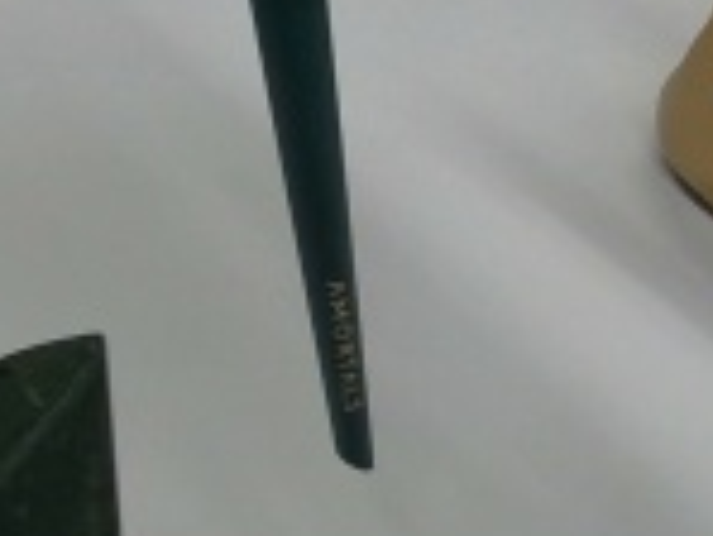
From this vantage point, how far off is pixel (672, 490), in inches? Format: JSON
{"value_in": 7.6}

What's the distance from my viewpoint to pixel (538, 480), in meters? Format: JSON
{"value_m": 0.194}

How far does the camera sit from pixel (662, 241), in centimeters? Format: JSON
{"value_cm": 24.3}

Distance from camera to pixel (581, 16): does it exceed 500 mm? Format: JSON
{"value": false}

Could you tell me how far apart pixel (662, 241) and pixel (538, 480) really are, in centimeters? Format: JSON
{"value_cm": 7.7}

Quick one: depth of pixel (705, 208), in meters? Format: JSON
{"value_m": 0.252}

